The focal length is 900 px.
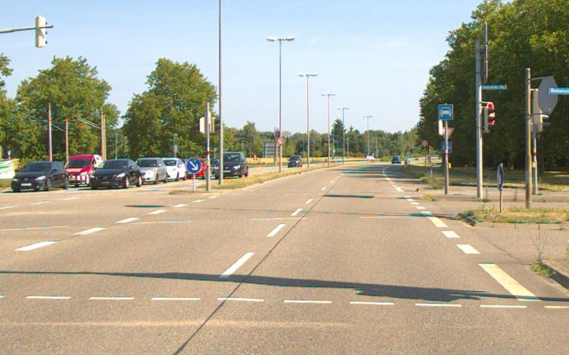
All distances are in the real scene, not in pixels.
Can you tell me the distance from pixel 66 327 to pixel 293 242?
8162 mm

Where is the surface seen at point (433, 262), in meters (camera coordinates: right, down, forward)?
(2.23, 1.20, 13.33)

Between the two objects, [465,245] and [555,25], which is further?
[555,25]

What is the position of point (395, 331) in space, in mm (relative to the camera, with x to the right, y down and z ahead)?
(981, 1300, 7950)

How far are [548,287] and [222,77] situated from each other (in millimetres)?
32770

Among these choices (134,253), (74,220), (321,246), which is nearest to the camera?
(134,253)

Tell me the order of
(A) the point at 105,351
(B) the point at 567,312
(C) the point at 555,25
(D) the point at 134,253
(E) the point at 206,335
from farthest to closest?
(C) the point at 555,25
(D) the point at 134,253
(B) the point at 567,312
(E) the point at 206,335
(A) the point at 105,351

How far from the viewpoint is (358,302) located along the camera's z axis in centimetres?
949

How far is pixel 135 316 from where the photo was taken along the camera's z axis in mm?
8726

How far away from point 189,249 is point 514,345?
838 centimetres

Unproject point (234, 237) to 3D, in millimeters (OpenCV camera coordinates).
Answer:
(-940, 1074, 17274)

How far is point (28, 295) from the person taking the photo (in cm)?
1006

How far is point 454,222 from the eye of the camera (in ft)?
68.9

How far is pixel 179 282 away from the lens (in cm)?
1102

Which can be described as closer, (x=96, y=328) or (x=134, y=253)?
(x=96, y=328)

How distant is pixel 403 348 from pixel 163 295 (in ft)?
11.6

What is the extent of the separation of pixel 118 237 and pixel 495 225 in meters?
8.22

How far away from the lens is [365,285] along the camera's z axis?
10.8m

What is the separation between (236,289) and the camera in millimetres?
10383

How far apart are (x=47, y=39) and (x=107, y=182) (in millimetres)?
9677

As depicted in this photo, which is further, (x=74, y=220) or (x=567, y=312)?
(x=74, y=220)

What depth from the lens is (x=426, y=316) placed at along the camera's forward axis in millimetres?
8673

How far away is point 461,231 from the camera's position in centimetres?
1877
